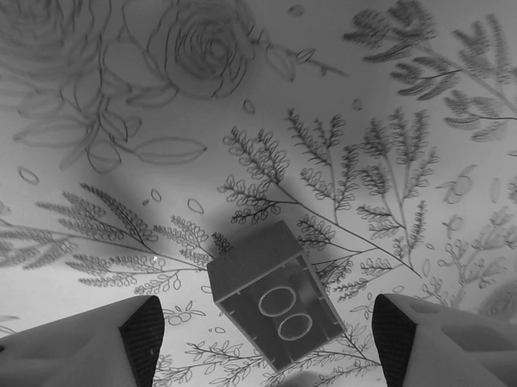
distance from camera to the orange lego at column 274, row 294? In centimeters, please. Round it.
11 centimeters
